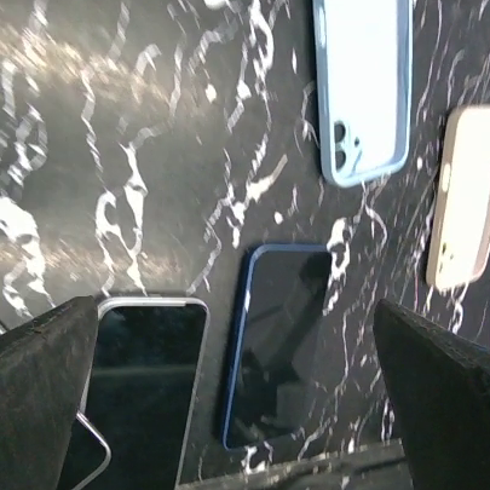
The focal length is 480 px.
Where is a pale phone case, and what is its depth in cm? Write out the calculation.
Pixel: (479, 127)
Edge pixels: (455, 286), (481, 105)
Apparent span = √((481 − 455)² + (286 − 105)²) = 183 px
Real span ≈ 15.9 cm
Depth = focal length × real span / apparent span = 480 × 15.9 / 183 = 41.7 cm
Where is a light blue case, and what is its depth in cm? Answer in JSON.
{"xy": [363, 12], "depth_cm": 29.2}
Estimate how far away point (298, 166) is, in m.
0.305
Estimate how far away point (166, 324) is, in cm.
27.6
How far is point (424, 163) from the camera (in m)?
0.369
